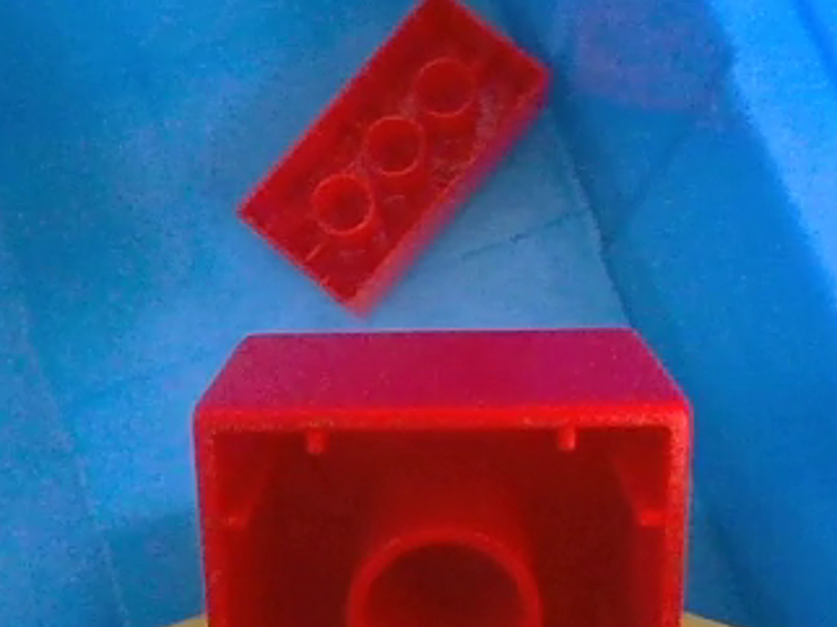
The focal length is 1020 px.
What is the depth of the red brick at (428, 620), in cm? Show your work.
True span: about 3.1 cm
Edge pixels: (211, 620), (679, 620)
Span in pixels = 679 - 211 = 468 px
Depth = focal length * true span / span in pixels = 1020 * 3.1 / 468 = 6.8 cm
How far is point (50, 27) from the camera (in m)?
0.24
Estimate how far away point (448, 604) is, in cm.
7.4
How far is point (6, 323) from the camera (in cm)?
21.8
